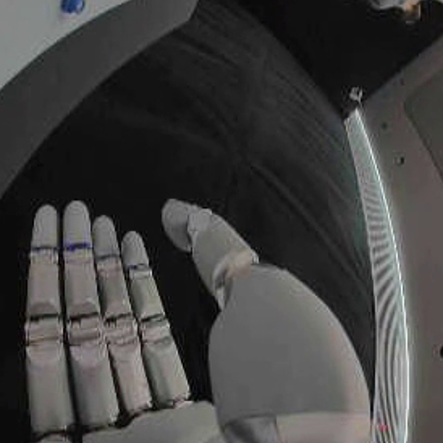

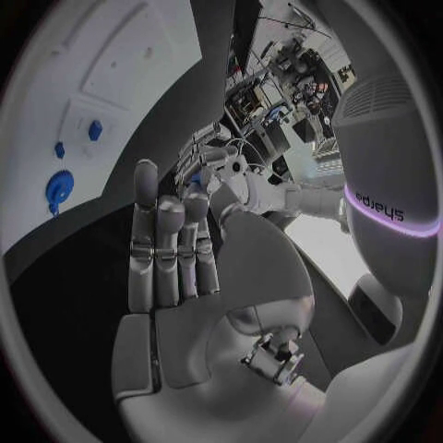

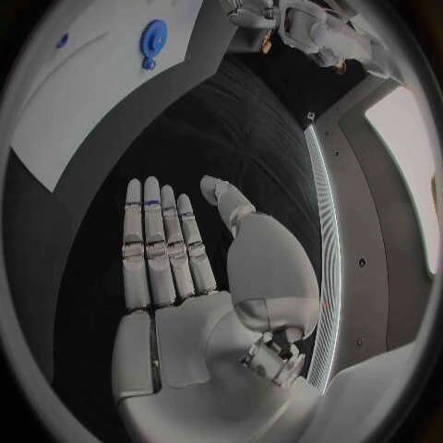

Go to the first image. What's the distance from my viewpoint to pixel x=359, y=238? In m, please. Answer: 1.73
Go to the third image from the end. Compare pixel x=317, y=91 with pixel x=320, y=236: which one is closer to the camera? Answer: pixel x=320, y=236
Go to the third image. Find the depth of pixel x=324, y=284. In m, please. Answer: 1.11
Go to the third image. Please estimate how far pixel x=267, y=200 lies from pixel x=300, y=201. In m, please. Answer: 0.64
